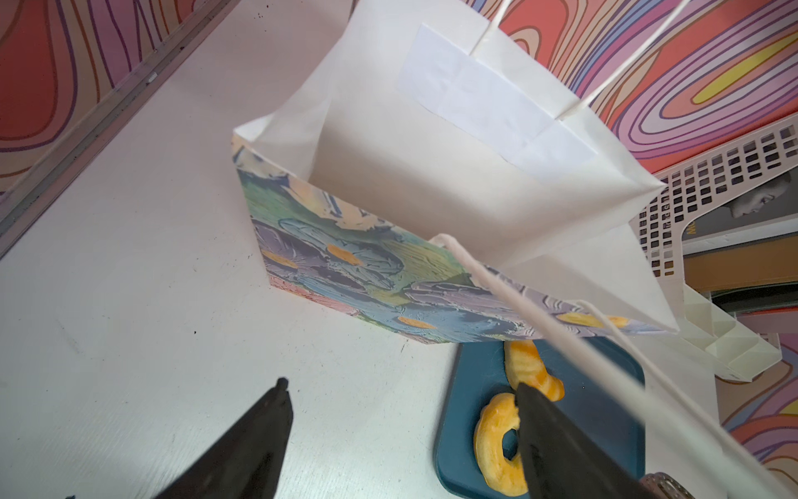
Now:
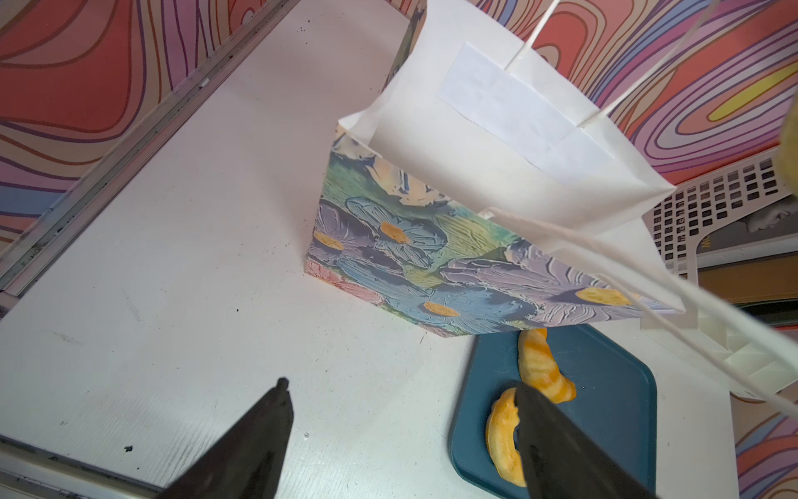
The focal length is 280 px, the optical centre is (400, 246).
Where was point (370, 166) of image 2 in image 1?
[287, 186]
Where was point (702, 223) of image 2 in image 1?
[687, 210]
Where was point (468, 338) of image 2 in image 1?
[450, 346]
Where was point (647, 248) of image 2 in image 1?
[635, 258]
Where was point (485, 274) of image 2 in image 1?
[453, 297]
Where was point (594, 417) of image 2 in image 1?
[583, 413]
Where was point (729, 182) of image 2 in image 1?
[713, 167]
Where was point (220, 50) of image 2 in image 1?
[169, 41]
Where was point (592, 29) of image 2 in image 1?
[573, 9]
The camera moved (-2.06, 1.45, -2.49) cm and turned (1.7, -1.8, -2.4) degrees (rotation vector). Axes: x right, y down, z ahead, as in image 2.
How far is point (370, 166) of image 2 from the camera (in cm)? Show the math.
Match in image 1: (287, 186)
Lens distortion: small
With the camera's turn undone = (287, 186) rotated by (-1.7, 1.8, 2.4) degrees = (300, 191)
Disparity in x = 300 - 370 = -70 px
Pixels from centre = 300 - 400 = -100 px
Depth = (focal length * move right - pixels from centre * move ahead) / disparity = (280 * (-2.06) - (-100) * (-2.49)) / (-70) = (-576.8 - 249) / (-70) = -825.8 / (-70) = 11.8 cm
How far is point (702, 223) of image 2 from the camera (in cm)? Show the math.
Match in image 1: (687, 210)
Lens distortion: small
With the camera's turn undone = (687, 210) rotated by (-1.7, 1.8, 2.4) degrees = (706, 230)
Disparity in y = 230 - 223 = 7 px, too small to triangulate
Depth by eye: about 53.9 cm
